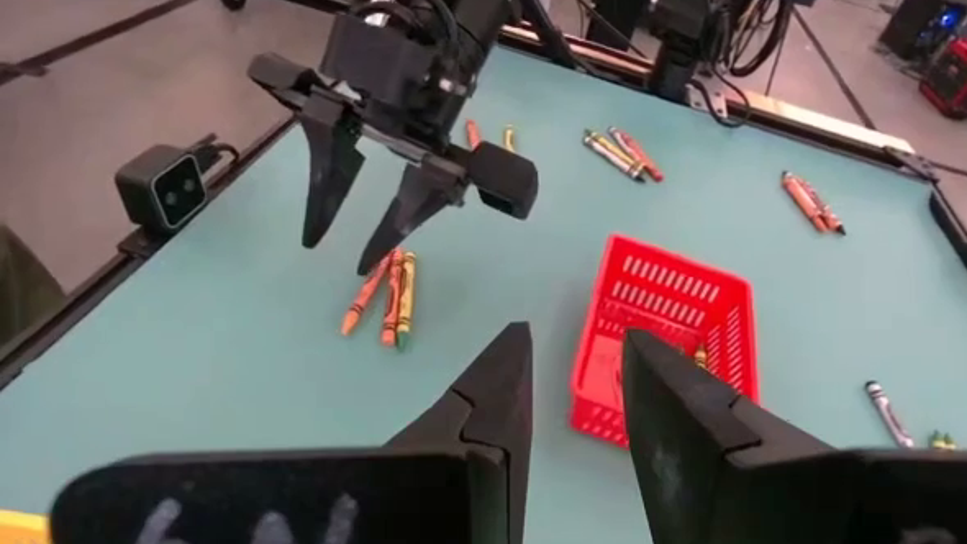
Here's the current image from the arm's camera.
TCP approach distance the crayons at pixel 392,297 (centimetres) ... 25.2
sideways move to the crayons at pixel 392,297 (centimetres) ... left by 11.1
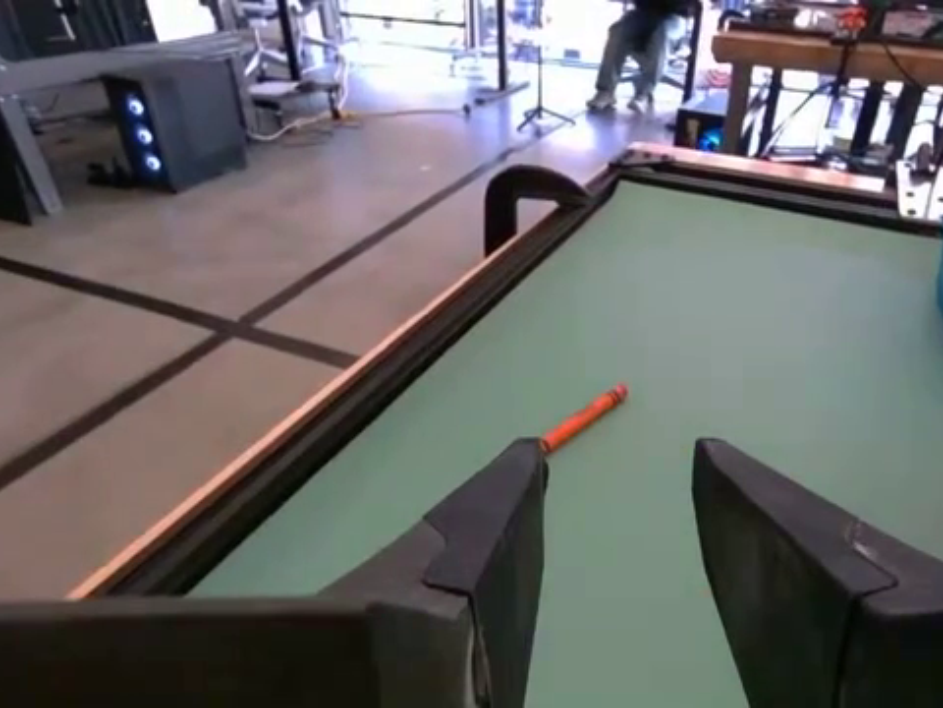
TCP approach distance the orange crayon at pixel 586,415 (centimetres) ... 24.1
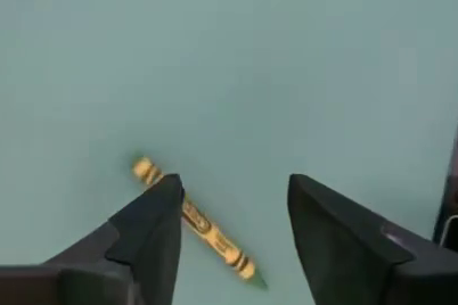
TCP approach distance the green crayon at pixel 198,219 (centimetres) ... 6.5
